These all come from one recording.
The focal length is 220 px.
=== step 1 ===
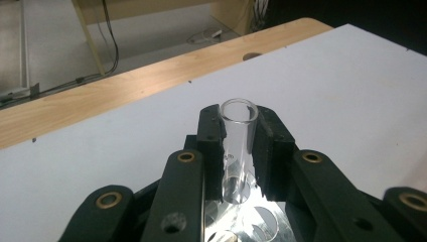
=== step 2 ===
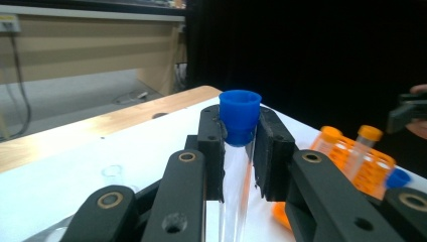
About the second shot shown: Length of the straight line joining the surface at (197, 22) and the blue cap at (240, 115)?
Approx. 1425 mm.
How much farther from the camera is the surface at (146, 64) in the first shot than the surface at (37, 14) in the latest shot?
404 mm.
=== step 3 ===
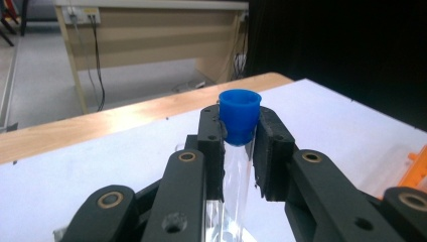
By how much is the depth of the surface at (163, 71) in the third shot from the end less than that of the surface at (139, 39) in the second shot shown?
1191 mm.
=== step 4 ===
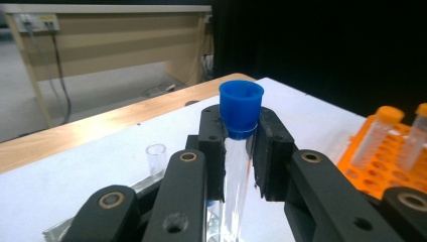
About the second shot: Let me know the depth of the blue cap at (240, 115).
Approx. 87 mm.
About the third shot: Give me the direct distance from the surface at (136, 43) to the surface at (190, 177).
Approx. 1497 mm.
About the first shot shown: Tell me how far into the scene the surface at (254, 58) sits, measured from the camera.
Approx. 372 mm.
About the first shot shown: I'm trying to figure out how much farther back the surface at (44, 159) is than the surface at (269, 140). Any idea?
Approx. 147 mm.
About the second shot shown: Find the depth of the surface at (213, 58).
Approx. 1472 mm.
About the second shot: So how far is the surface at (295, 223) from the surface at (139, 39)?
Approx. 1710 mm.
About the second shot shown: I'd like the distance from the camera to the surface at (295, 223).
Approx. 69 mm.
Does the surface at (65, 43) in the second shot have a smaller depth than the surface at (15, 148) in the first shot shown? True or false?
False.
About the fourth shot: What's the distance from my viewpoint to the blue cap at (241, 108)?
Approx. 89 mm.
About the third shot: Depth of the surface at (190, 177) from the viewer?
Approx. 63 mm.
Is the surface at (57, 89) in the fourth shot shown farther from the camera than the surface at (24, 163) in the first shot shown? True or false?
True.
